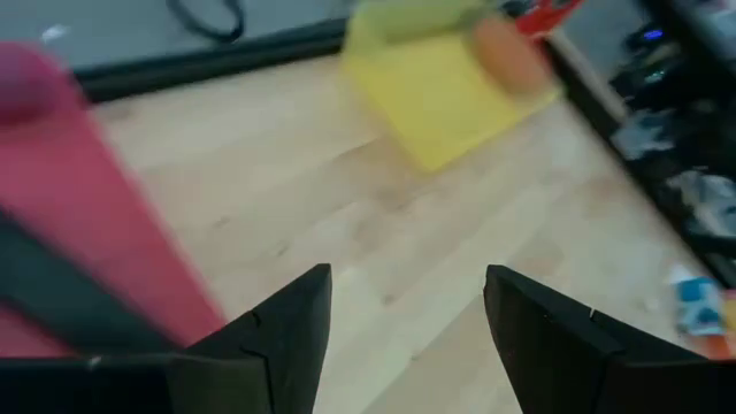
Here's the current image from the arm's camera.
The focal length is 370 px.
<question>Who is nearer to the camera, the spot at pixel [588, 227] or the spot at pixel [426, 247]?</question>
<answer>The spot at pixel [426, 247]</answer>
<question>Tell me the distance from the viewpoint to the spot at pixel [615, 27].</question>
<answer>Around 350.3 centimetres</answer>
<question>I want the one farther from the camera, the spot at pixel [224, 135] or the spot at pixel [288, 336].</question>
<answer>The spot at pixel [224, 135]</answer>
<question>How far does the spot at pixel [237, 119] lie from the point of view of this shot?</question>
<answer>Around 32.8 centimetres</answer>
<question>Along the viewing direction, how far away is the spot at pixel [208, 139]?</question>
<answer>Around 30.8 centimetres</answer>
<question>distance from the spot at pixel [615, 27] to the spot at pixel [208, 139]?</question>
<answer>Around 437.4 centimetres</answer>
